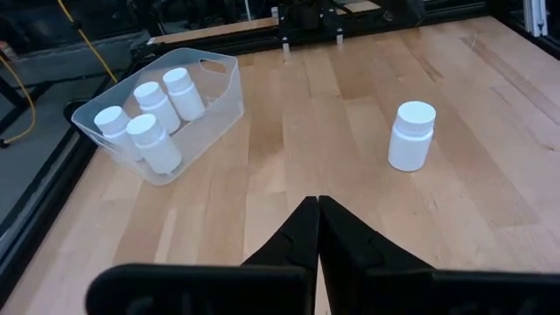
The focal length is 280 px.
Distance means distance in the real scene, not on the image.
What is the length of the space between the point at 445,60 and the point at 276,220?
38.2cm

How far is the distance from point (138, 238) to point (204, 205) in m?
0.077

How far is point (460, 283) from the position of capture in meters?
0.034

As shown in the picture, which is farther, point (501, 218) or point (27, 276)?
point (27, 276)

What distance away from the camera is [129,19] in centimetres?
244.2

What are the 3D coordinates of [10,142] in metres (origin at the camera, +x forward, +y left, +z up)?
(1.904, 1.850, 0.122)

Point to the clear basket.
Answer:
(218, 100)

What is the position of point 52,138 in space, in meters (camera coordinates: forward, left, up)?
(1.865, 1.534, 0.143)

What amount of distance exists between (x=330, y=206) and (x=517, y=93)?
1.398 feet

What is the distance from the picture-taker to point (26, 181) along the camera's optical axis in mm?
1592

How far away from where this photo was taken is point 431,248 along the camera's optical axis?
0.253 meters

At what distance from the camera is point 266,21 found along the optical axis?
63.1cm

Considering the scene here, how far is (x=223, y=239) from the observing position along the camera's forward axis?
0.291 m

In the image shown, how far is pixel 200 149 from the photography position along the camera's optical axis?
1.252 feet

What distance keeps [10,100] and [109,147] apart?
8.691ft

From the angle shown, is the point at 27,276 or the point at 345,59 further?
the point at 345,59

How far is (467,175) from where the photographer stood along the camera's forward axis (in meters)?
0.300

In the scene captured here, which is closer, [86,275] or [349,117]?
[86,275]
